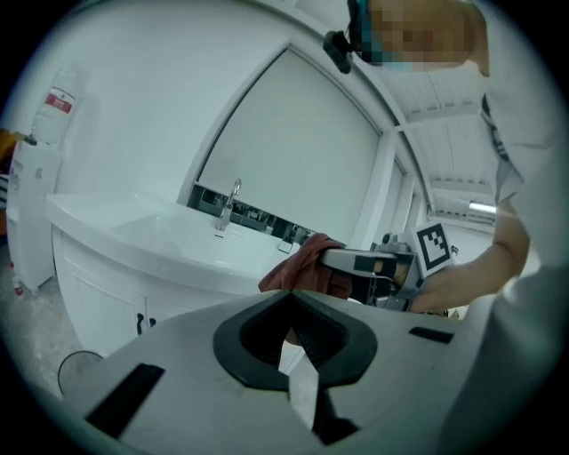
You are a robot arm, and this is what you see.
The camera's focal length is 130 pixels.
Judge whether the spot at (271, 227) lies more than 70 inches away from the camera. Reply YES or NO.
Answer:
NO.
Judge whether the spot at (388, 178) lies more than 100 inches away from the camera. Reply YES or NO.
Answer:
NO.
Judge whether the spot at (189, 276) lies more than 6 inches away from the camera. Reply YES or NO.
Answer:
YES.
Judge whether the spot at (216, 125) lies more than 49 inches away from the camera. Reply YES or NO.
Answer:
NO.
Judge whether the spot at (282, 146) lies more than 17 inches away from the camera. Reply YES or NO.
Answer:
YES.
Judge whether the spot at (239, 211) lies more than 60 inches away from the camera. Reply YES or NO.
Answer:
NO.
